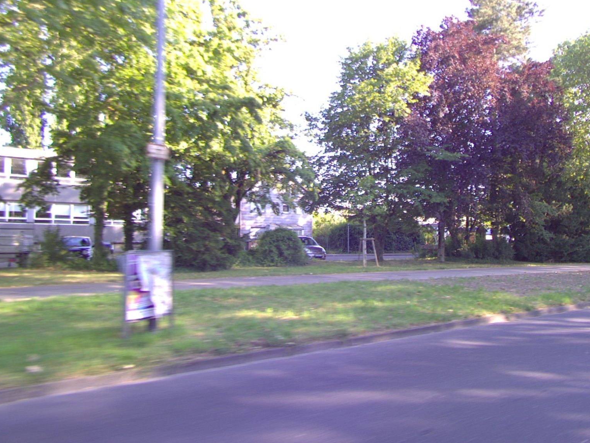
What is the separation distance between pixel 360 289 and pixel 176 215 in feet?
37.8

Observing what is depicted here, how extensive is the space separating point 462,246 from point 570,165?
9.87 metres

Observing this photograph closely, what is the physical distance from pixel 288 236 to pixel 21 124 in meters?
41.4

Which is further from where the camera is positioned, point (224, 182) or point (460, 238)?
point (460, 238)

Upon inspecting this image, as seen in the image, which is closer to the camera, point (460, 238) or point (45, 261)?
point (45, 261)

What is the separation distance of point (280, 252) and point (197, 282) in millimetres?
9305

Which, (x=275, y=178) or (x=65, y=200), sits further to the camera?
(x=65, y=200)

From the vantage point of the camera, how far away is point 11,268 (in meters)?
13.3

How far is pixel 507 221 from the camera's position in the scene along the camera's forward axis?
29029 mm

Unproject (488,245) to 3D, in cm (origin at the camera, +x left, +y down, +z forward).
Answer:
(-1350, 159, 2596)

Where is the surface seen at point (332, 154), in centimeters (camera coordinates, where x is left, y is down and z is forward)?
(-251, -426, 2532)

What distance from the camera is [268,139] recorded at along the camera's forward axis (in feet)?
56.0

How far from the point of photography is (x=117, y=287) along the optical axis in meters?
9.16

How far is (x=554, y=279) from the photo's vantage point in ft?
41.6

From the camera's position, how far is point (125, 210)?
54.8 ft

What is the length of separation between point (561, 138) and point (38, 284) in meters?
24.1

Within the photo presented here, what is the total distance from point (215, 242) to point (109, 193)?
6091 millimetres

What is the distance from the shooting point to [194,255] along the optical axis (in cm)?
1558

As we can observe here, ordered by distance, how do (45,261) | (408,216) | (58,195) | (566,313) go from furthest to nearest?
(58,195), (408,216), (45,261), (566,313)

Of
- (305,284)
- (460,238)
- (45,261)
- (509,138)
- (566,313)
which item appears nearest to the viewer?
(566,313)

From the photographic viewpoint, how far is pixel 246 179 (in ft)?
68.8

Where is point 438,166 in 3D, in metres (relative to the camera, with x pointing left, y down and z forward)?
(-7.71, -2.83, 20.21)

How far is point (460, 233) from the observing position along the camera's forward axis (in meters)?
27.2
